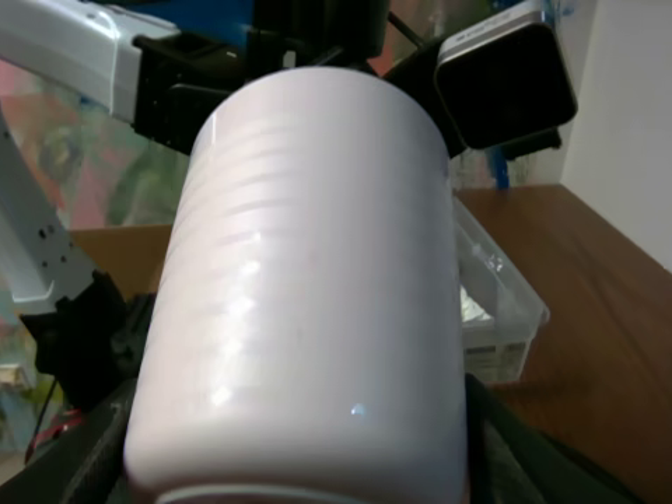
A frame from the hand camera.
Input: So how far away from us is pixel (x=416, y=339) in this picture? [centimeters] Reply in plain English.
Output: Relative to the camera, pixel (x=416, y=339) sits at a depth of 7.6 cm.
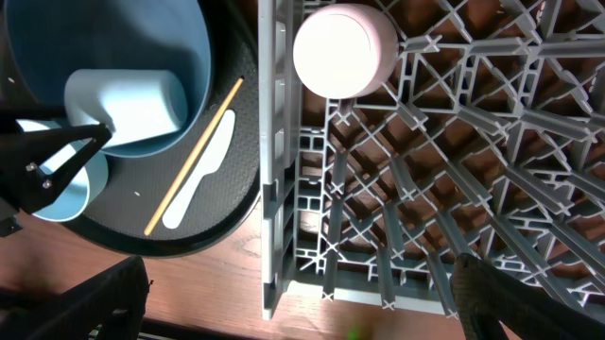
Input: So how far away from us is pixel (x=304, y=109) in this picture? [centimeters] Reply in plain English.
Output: Relative to the camera, pixel (x=304, y=109) sits at a depth of 30.8 cm.
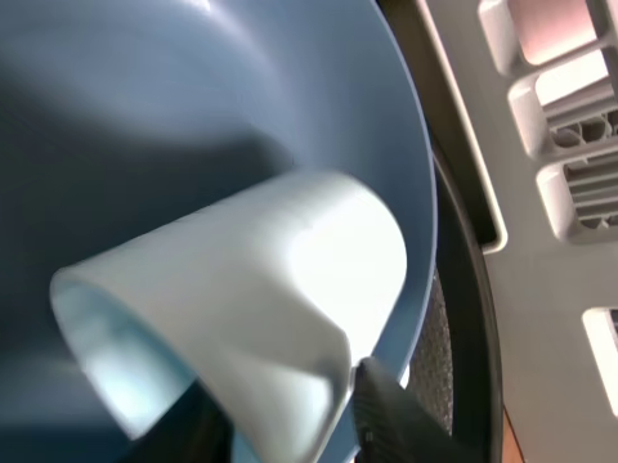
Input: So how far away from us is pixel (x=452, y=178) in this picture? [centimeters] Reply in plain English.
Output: Relative to the camera, pixel (x=452, y=178) sits at a depth of 21.7 cm.
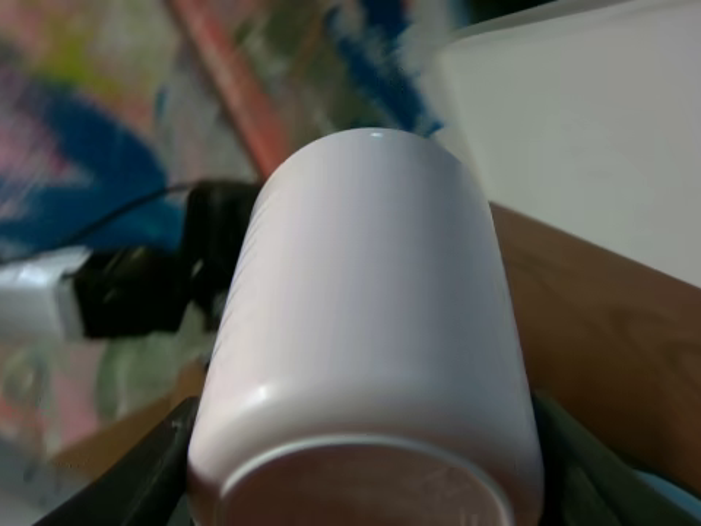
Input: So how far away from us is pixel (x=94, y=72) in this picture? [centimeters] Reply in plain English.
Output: Relative to the camera, pixel (x=94, y=72) sits at a depth of 87.1 cm.
